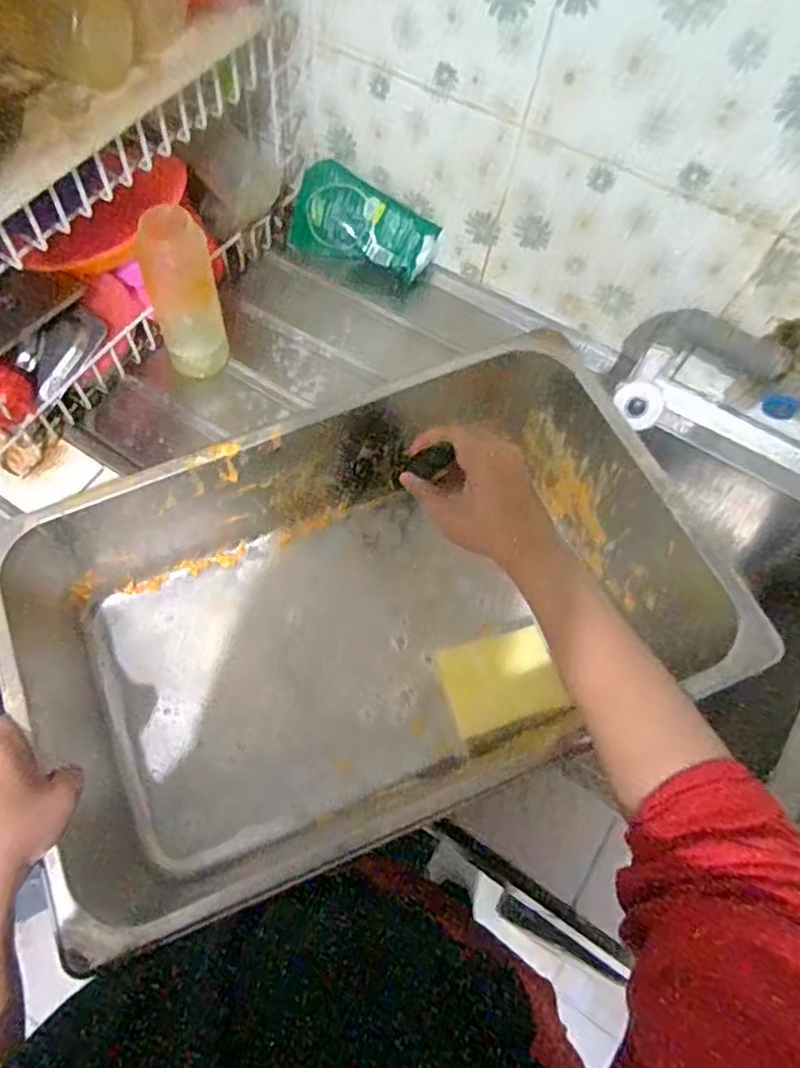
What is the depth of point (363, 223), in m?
0.78
